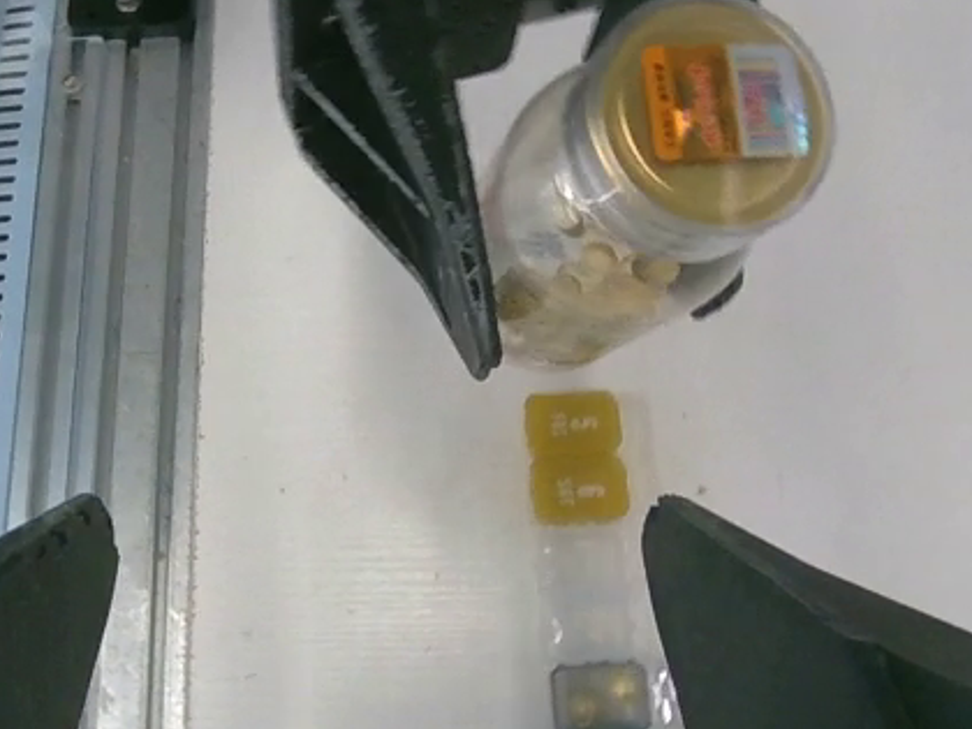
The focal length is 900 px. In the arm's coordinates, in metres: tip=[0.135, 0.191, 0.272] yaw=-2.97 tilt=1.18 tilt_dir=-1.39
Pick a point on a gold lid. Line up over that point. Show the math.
Gold lid: pixel (744, 190)
Where the gripper would land: (409, 622)
Gap right in the image ≈ 0.055 m
Gap up in the image ≈ 0.044 m
Image right, in the arm's axes = (cos(yaw), sin(yaw)) = (cos(-2.97), sin(-2.97)) = (-0.985, -0.171)
Image up, in the arm's axes = (-sin(yaw), cos(yaw)) = (0.171, -0.985)
Move = gap right * image right + gap up * image up = 0.055 * (-0.985, -0.171) + 0.044 * (0.171, -0.985) = (-0.047, -0.053) m
Goal = tip + move = (0.135, 0.191) + (-0.047, -0.053) = (0.088, 0.138) m
Distance to move = sqrt((-0.047)^2 + (-0.053)^2) = 0.071 m
Lined up before the move (within 0.02 m)? 0.071 >= 0.02, so no
